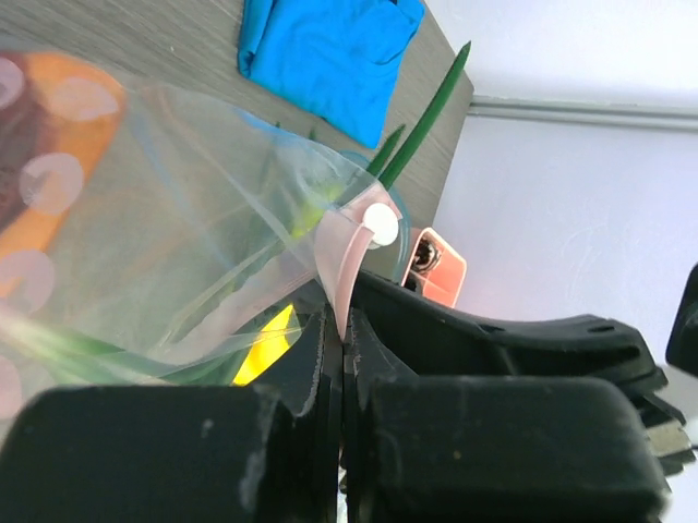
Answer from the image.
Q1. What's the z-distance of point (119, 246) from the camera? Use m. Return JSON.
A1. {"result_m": 0.347}

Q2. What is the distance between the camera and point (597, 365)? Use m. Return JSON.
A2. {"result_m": 0.124}

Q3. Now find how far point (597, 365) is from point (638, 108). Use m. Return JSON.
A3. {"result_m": 0.754}

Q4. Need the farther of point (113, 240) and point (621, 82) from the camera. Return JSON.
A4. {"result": "point (621, 82)"}

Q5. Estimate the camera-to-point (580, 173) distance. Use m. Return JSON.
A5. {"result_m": 0.743}

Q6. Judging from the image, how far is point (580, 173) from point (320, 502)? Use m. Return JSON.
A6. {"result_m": 0.811}

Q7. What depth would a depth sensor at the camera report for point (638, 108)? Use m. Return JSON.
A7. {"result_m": 0.695}

